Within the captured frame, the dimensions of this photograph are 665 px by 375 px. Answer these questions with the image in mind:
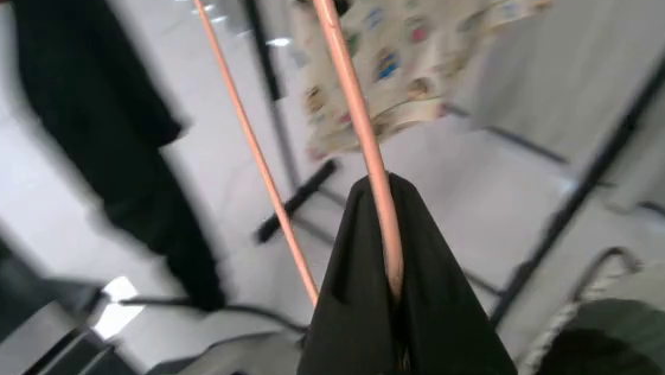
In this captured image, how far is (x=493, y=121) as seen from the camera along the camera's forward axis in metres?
1.408

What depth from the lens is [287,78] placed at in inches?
67.26

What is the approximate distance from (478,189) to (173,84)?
140.9cm

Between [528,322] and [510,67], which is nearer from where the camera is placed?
[528,322]

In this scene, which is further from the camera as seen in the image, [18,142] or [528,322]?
[18,142]

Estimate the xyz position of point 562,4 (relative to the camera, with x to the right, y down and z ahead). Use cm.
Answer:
(66.2, -52.8, 108.0)

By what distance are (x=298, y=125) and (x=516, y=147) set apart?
0.821 metres

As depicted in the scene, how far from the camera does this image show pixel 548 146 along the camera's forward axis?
1314 millimetres

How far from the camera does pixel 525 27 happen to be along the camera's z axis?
1160 millimetres

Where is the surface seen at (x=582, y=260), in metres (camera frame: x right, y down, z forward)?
(0.720, 0.210, 1.065)

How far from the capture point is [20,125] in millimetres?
1738

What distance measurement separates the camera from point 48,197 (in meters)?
1.471

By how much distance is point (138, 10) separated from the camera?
223.1 centimetres

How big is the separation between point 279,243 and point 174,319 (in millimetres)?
375

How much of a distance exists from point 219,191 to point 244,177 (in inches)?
4.01

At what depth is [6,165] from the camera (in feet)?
5.274

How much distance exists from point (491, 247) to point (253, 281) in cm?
73.0

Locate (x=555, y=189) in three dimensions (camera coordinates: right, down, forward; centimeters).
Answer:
(72.1, 0.6, 121.0)

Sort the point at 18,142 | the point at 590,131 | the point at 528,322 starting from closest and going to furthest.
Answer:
the point at 528,322, the point at 590,131, the point at 18,142

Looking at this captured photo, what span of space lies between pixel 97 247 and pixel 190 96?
29.66 inches

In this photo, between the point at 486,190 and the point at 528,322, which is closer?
the point at 528,322

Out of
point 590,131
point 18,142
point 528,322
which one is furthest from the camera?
point 18,142

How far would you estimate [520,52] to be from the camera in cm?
122.7
